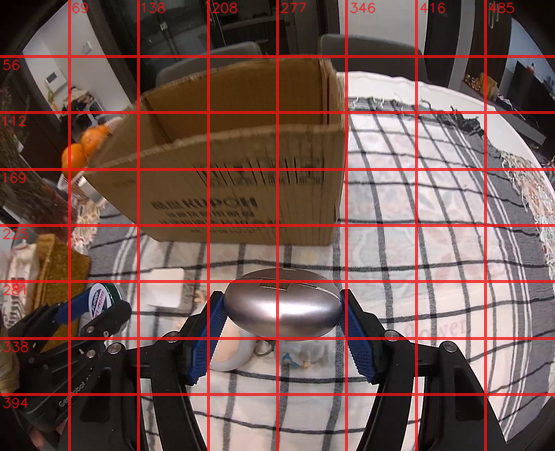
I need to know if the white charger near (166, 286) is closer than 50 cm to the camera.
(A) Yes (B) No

A

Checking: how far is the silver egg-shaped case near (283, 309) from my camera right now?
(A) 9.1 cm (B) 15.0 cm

A

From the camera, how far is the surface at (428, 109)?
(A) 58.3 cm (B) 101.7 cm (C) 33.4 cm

C

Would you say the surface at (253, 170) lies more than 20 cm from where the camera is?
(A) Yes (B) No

B

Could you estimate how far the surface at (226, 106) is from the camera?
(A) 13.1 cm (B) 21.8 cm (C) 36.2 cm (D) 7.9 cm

B

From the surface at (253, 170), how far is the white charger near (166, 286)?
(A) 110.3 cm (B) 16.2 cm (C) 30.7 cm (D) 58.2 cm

B

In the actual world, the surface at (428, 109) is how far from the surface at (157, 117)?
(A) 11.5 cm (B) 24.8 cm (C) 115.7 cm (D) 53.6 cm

D

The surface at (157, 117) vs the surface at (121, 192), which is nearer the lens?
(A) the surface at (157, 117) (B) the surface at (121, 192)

B

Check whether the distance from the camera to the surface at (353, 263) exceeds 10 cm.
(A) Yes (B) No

A

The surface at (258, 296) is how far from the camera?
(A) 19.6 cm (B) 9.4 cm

B

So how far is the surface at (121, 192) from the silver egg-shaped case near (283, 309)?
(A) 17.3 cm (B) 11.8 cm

A

